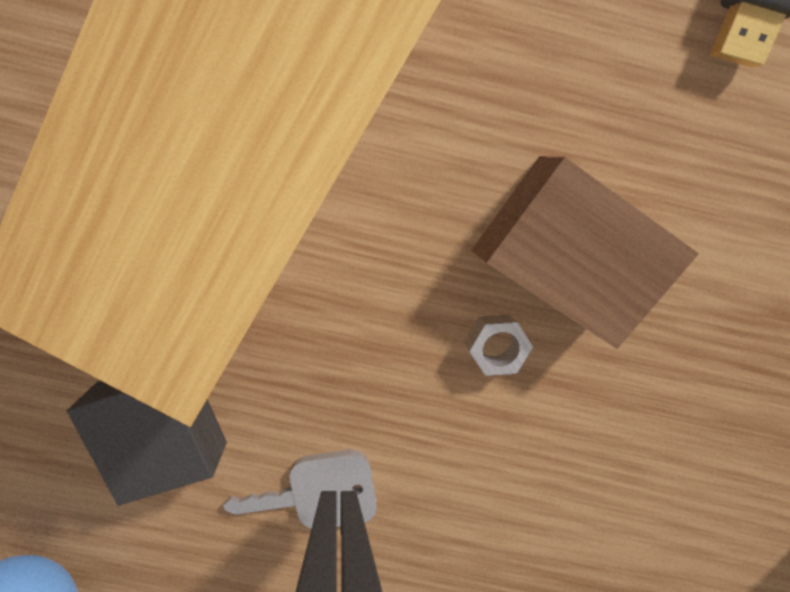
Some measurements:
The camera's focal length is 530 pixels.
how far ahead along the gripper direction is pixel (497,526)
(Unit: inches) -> 0.7 in.
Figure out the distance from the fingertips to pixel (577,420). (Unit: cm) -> 8.2 cm.
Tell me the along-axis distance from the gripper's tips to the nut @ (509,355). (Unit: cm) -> 1.3 cm.
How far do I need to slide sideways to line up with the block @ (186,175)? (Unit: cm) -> Left: 2.7 cm.
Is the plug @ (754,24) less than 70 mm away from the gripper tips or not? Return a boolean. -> False
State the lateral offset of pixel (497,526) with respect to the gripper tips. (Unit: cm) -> Right: 5.5 cm.
